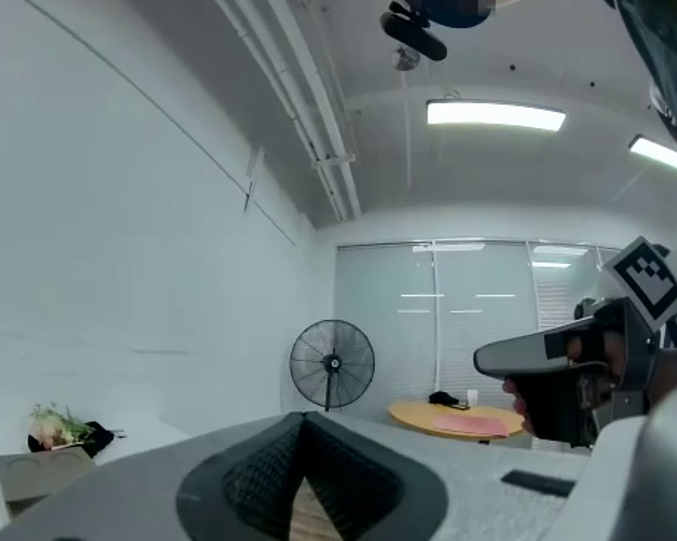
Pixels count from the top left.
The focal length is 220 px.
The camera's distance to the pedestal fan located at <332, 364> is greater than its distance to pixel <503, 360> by 6 ft.
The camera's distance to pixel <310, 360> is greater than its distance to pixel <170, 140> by 4 ft.
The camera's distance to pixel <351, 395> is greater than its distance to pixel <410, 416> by 2 ft.
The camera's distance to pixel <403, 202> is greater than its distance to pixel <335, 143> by 3 ft.
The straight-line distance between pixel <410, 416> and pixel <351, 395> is 2 ft.
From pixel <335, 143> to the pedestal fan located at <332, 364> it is 6 ft.
